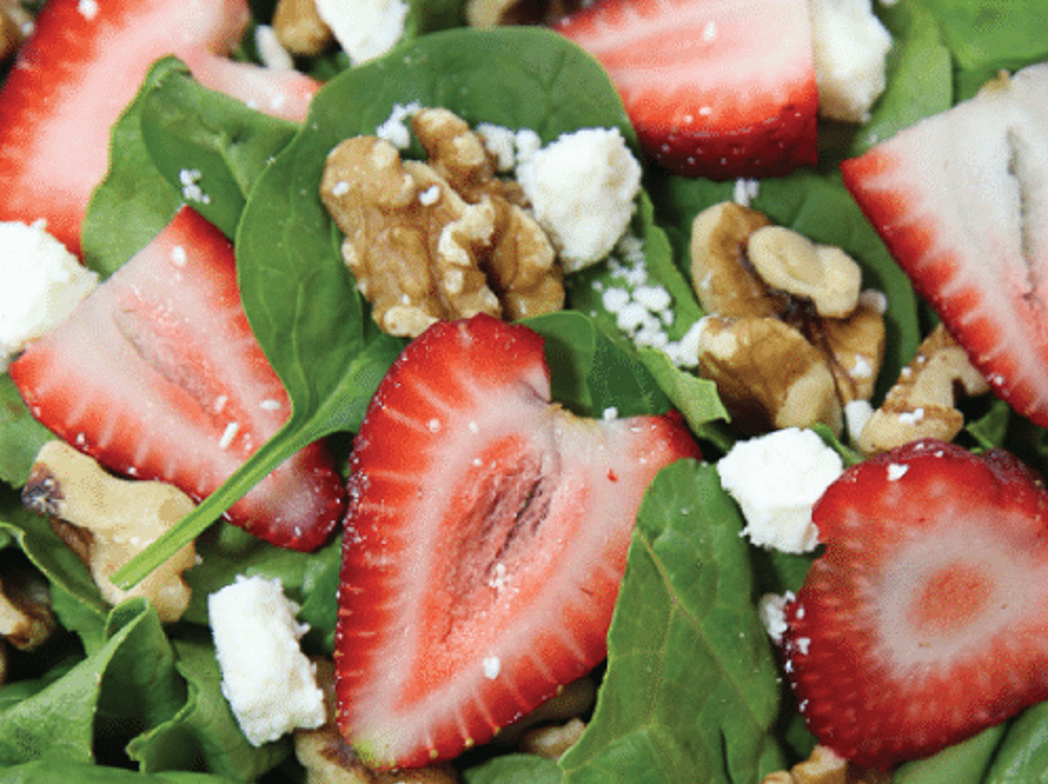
Can you estimate how far the red strawberry slice at pixel (479, 540) is from the baby spinach at pixel (306, 237)?
(A) 2.0 centimeters (B) 3.3 centimeters
B
Tell me how far into the scene the crumbled feta cheese at pixel (264, 658) sits, measured from the camera.
(A) 8.5 centimeters (B) 13.0 centimeters (C) 20.0 centimeters
C
depth from camera for the red strawberry slice at pixel (479, 540)
(A) 10.5 centimeters (B) 39.5 centimeters (C) 5.4 centimeters (D) 20.4 centimeters
D
What's the spatial distance between the crumbled feta cheese at pixel (264, 658) and the spinach leaf at pixel (692, 738)?
(A) 7.5 centimeters (B) 2.1 centimeters (C) 4.0 centimeters
C
please estimate depth for the baby spinach at pixel (306, 237)
(A) 20.6 centimeters (B) 13.2 centimeters
A
how far is the surface at (464, 660) from the surface at (85, 294) in real life
(A) 5.1 centimeters (B) 7.8 centimeters
A
